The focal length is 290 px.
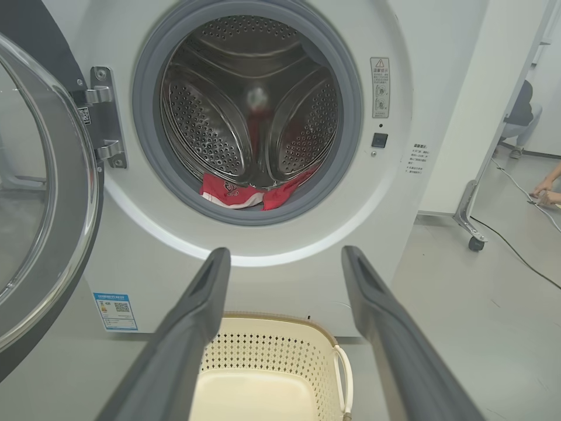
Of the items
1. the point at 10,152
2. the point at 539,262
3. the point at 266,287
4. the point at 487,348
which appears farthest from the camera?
the point at 539,262

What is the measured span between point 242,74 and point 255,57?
0.157 ft

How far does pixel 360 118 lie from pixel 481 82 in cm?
82.0

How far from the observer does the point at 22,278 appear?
280 millimetres

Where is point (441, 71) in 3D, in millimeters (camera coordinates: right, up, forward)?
(219, 188, 390)

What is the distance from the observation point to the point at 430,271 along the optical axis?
3.165ft

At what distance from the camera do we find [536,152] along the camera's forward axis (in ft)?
8.728

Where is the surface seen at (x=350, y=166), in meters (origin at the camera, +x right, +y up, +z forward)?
(0.115, 0.070, 0.467)

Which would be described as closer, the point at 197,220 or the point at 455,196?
the point at 197,220

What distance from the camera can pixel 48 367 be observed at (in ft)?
1.749

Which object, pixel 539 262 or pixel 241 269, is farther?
pixel 539 262

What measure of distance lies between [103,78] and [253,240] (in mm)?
329

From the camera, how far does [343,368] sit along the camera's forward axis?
445mm

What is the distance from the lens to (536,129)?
2584 millimetres

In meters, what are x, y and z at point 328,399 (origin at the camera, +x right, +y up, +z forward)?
(0.082, -0.323, 0.465)

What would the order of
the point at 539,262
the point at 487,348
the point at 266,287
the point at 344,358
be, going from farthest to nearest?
the point at 539,262, the point at 487,348, the point at 266,287, the point at 344,358

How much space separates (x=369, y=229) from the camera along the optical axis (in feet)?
1.632

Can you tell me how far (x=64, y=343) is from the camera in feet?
1.919

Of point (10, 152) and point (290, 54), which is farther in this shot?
point (290, 54)

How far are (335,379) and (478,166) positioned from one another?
1.059 m

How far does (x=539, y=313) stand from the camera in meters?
0.818

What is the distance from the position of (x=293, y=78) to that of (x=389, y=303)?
68.4cm

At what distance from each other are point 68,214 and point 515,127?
10.748 feet
